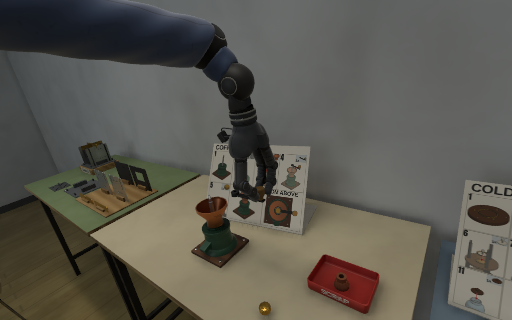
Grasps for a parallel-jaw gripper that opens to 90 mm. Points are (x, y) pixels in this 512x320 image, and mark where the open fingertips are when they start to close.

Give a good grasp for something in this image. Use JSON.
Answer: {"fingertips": [[254, 313], [275, 309]]}

